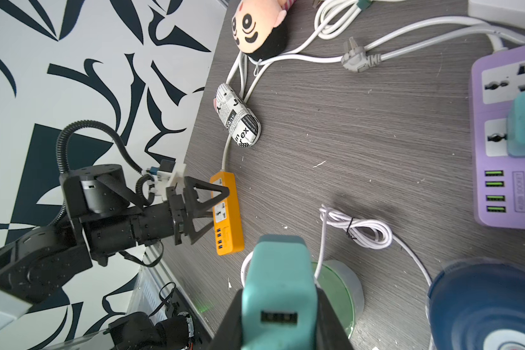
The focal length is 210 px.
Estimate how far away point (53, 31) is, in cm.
41.0
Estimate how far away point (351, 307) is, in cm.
22.8
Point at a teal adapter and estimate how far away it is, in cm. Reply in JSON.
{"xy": [280, 292], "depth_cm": 7.1}
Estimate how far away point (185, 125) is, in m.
0.637
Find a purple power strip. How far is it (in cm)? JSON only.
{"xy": [520, 205], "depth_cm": 18.4}
